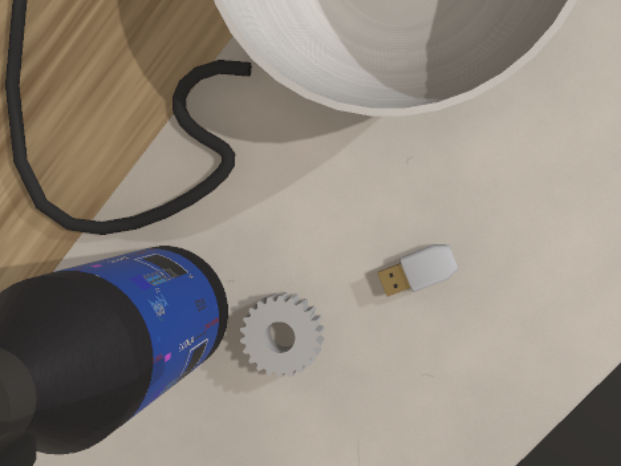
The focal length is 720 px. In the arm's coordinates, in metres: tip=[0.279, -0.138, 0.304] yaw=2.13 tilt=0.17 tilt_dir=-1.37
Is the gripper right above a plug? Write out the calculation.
Plug: pixel (419, 270)
Going straight down, the gripper lands at: (412, 276)
Offset right in the picture ≈ 0.004 m
Offset up in the picture ≈ 0.004 m
Picture right, in the arm's axes = (cos(yaw), sin(yaw)) = (cos(2.13), sin(2.13)) = (-0.531, 0.848)
Picture up, in the arm's axes = (-sin(yaw), cos(yaw)) = (-0.848, -0.531)
Move = offset right × picture right + offset up × picture up = 0.004 × (-0.531, 0.848) + 0.004 × (-0.848, -0.531) = (-0.006, 0.001) m
Target = tip + move = (0.279, -0.138) + (-0.006, 0.001) = (0.273, -0.137) m
Length of the move = √((-0.006)² + 0.001²) = 0.006 m
Lined up (within 0.02 m)? 0.006 < 0.02, so yes
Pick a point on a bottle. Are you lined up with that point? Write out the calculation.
Bottle: pixel (76, 352)
Going straight down, the gripper lands at: (412, 276)
Offset right in the picture ≈ -0.102 m
Offset up in the picture ≈ -0.013 m
Picture right, in the arm's axes = (cos(yaw), sin(yaw)) = (cos(2.13), sin(2.13)) = (-0.531, 0.848)
Picture up, in the arm's axes = (-sin(yaw), cos(yaw)) = (-0.848, -0.531)
Move = offset right × picture right + offset up × picture up = -0.102 × (-0.531, 0.848) + (-0.013) × (-0.848, -0.531) = (0.065, -0.080) m
Target = tip + move = (0.279, -0.138) + (0.065, -0.080) = (0.344, -0.218) m
Length of the move = √(0.065² + (-0.080)²) = 0.103 m
Lined up (within 0.02 m)? 0.103 ≥ 0.02, so no
